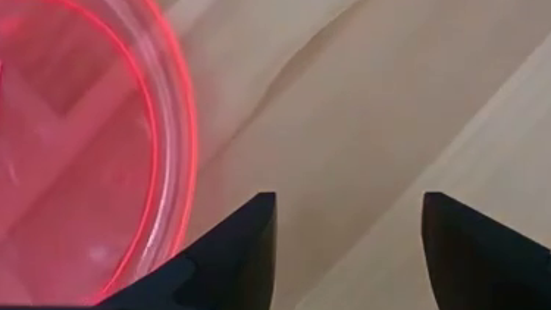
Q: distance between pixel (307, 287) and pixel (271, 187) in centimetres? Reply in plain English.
It comes to 3.1 cm.
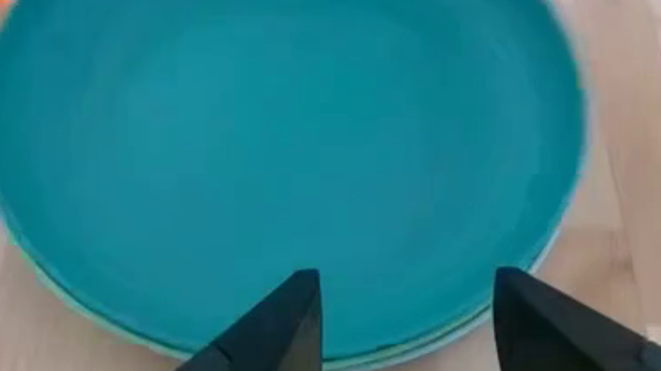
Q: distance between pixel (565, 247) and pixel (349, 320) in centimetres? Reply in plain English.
It comes to 12.1 cm.
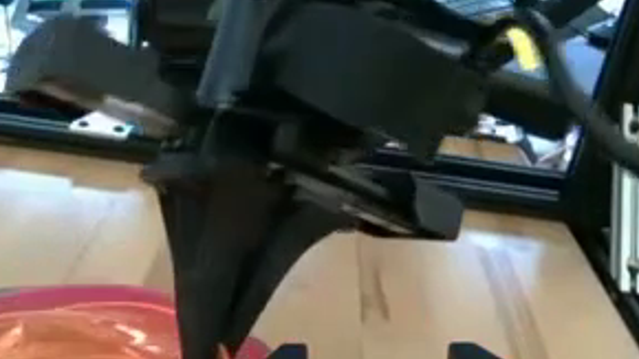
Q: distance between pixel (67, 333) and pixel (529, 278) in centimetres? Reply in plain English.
It comes to 36.1 cm.
